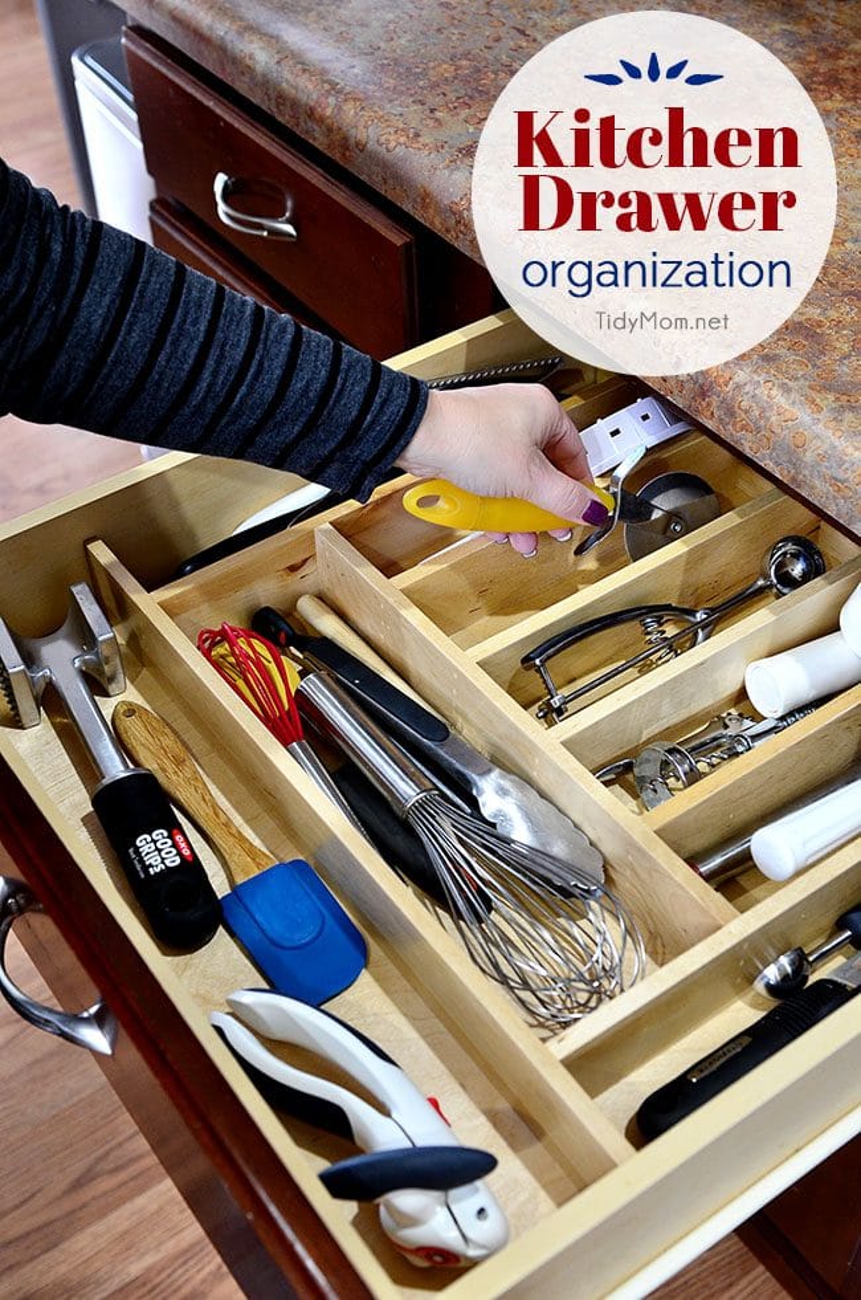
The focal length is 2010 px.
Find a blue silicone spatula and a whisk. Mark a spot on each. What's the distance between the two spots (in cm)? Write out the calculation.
Blue silicone spatula: pixel (258, 884), depth: about 110.5 cm
Whisk: pixel (493, 879), depth: about 111.4 cm
Gap in the image plane: about 12.9 cm
Depth gap = 111.4 - 110.5 = 0.9 cm
Distance = sqrt(gap in the image plane^2 + depth gap^2) = sqrt(12.9^2 + 0.9^2) = 12.9 cm
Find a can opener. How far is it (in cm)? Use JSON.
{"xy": [387, 1137], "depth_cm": 96.2}
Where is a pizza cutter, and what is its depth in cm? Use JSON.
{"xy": [623, 506], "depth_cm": 126.5}
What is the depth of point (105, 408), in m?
1.121
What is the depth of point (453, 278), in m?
1.345
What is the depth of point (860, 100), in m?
1.285
